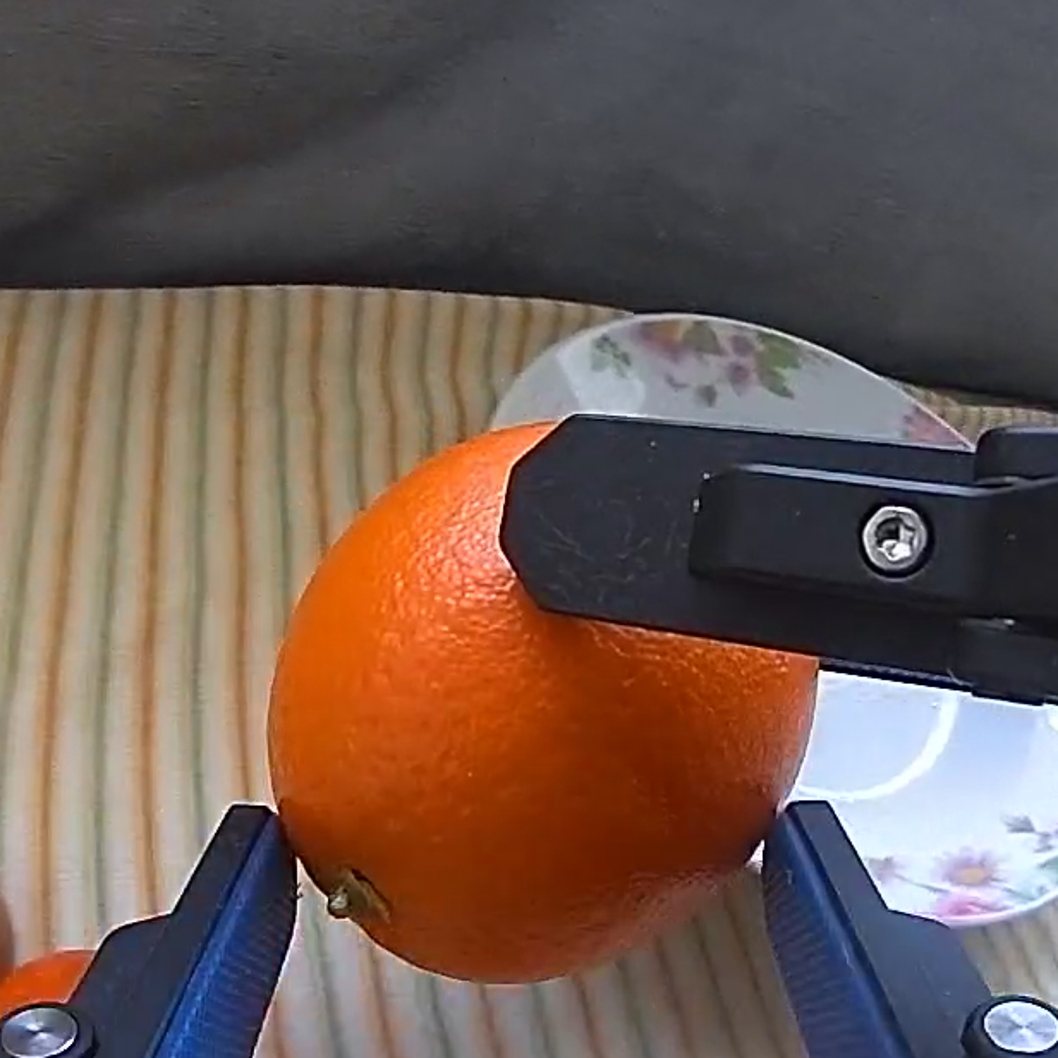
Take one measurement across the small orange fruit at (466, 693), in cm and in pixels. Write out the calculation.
Actual size ≈ 5.3 cm
Opposite edges: (320, 567), (703, 899)
Size in pixels = √((703 - 320)² + (899 - 567)²) = 507 px
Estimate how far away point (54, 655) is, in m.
0.191
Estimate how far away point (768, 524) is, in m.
0.078
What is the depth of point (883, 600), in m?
0.073
